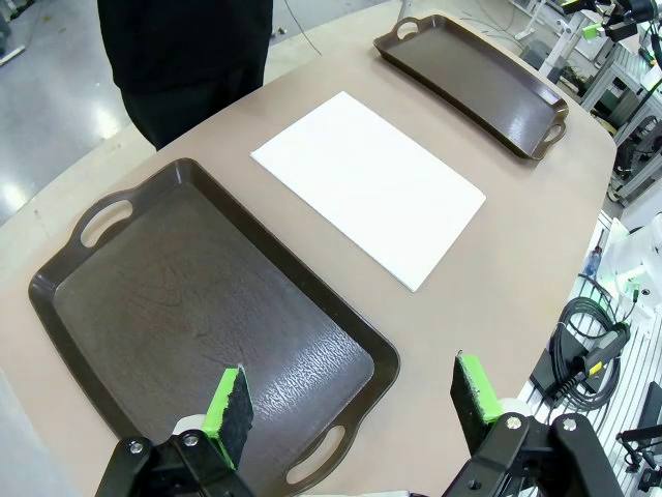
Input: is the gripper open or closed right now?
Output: it looks open, with the two fingers spread well apart.
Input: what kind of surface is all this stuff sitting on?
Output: a smooth beige tabletop
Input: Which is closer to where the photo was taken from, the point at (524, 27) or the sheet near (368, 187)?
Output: the sheet near (368, 187)
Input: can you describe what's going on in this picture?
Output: two dark brown trays with cutout handles sit on a table, with a plain white rectangular sheet or pad between them. black gripper fingers with bright green parts reach in from the bottom, and someone in dark clothes stands at the far edge. off to the right there are coiled black cables and other equipment.
